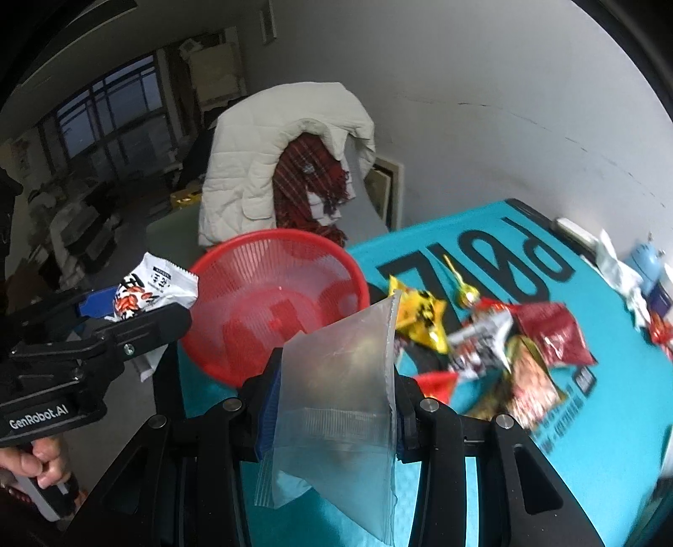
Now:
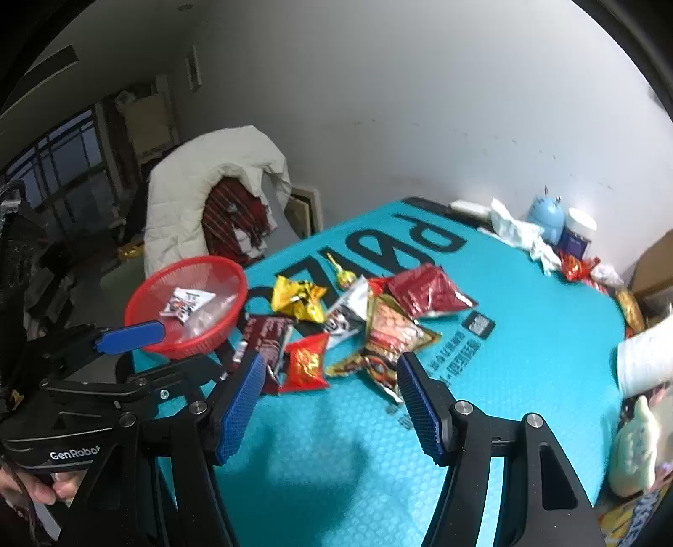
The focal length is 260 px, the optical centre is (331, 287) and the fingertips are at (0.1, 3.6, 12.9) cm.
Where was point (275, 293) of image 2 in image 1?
[398, 307]
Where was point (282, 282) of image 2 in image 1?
[395, 287]
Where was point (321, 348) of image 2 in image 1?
[449, 392]
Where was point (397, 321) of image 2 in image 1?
[540, 379]
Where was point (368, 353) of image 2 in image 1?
[503, 412]
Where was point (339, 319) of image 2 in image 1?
[472, 359]
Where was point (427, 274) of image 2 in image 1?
[561, 317]
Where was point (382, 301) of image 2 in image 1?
[525, 347]
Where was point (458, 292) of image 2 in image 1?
[584, 344]
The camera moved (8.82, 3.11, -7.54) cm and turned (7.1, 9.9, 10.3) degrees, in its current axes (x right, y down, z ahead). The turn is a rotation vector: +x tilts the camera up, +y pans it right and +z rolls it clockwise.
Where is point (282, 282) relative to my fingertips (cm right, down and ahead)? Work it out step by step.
Match in image 1: (395, 287)
Lens distortion: small
Without the rotation = (395, 287) rotated by (-7.1, -9.9, -10.3) degrees = (351, 312)
Disparity in x = 351 - 282 = 69 px
Pixels from centre = 351 - 331 = 20 px
Depth = (focal length · move right - pixels from centre · move ahead) / disparity = (260 · 8.82 - 20 · (-7.54)) / 69 = (2293.2 - (-150.8)) / 69 = 2444 / 69 = 35.4 cm
Right of the camera = (x - centre x) · depth / focal length = (282 - 331) · 35.4 / 260 = -6.7 cm
Down from the camera = (y - centre y) · depth / focal length = (282 - 287) · 35.4 / 260 = -0.7 cm
From the fingertips = (right, down, depth) - fingertips = (-6.7, -0.7, 35.4) - (0.1, 3.6, 12.9) = (-6.8, -4.3, 22.5) cm
Between the fingers? no
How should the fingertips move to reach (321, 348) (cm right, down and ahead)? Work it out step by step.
Match in image 1: (449, 392)
Lens distortion: too large to triangulate
Depth ≈ 25.9 cm
Right of the camera = (x - centre x) · depth / focal length = (321 - 331) · 25.9 / 260 = -1.0 cm
Down from the camera = (y - centre y) · depth / focal length = (348 - 287) · 25.9 / 260 = 6.1 cm
From the fingertips = (right, down, depth) - fingertips = (-1.0, 6.1, 25.9) - (0.1, 3.6, 12.9) = (-1.1, 2.5, 13.0) cm
Between the fingers? no
